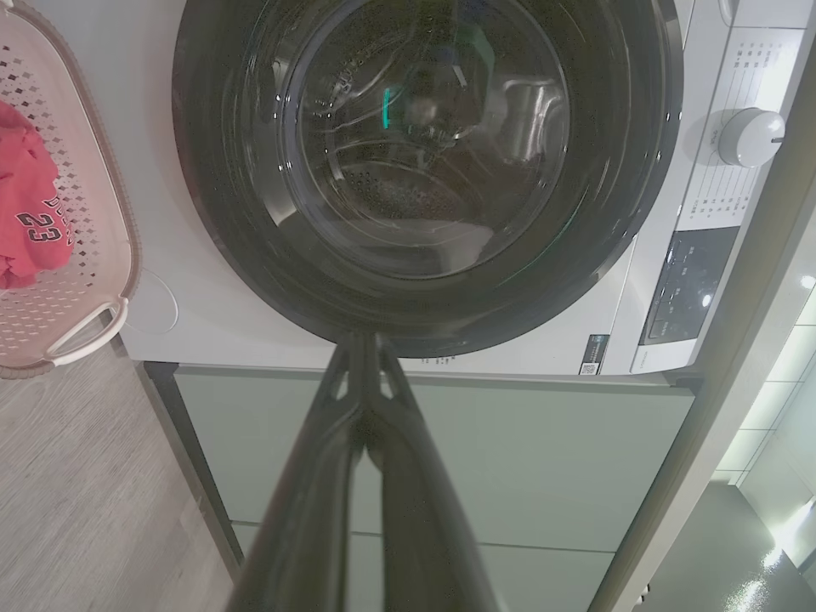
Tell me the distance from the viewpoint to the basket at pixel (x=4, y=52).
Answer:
I'd estimate 14.6 in.
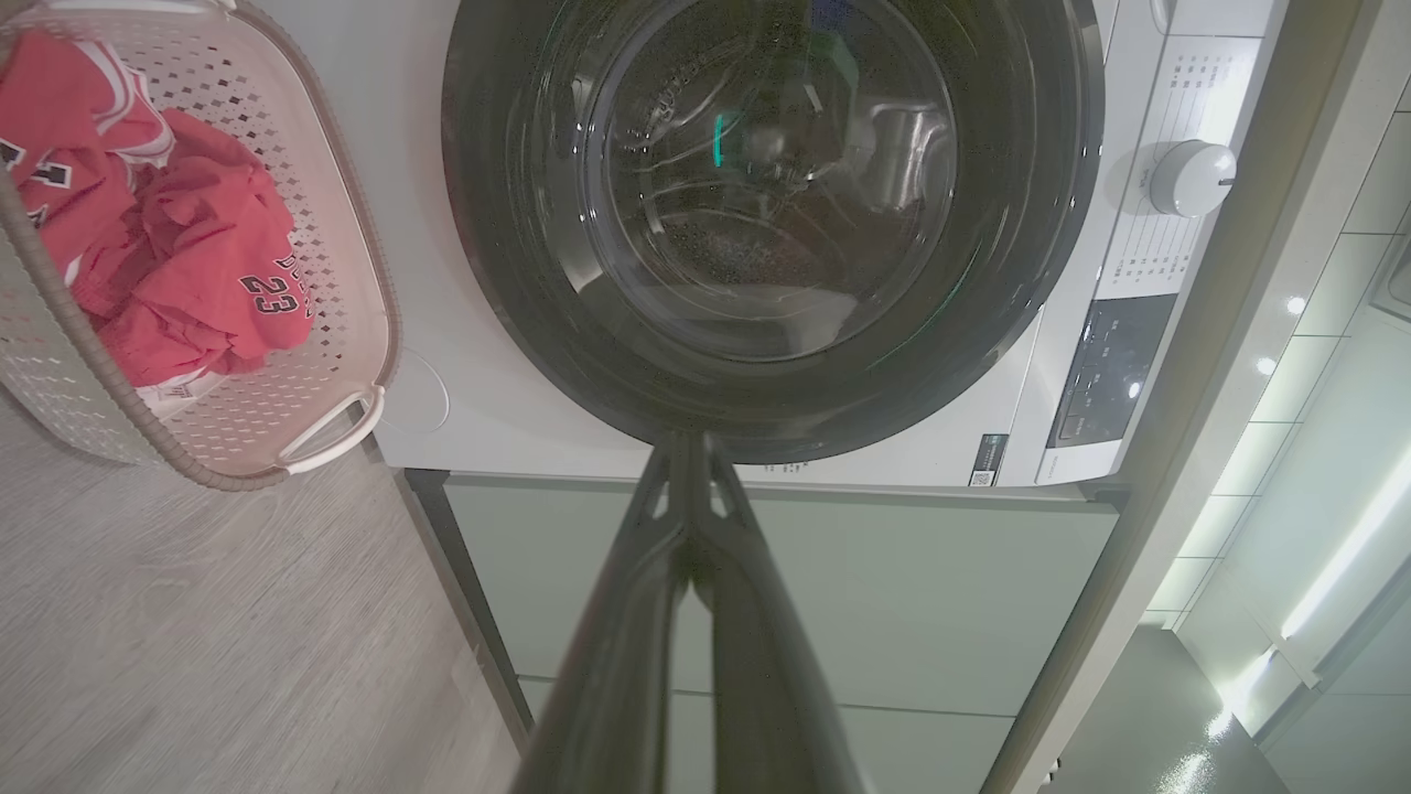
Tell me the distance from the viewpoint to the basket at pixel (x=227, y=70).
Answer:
I'd estimate 14.7 in.
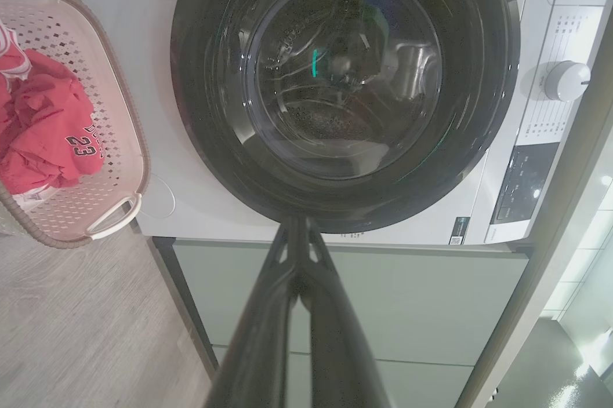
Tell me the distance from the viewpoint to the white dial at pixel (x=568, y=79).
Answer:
I'd estimate 15.6 in.
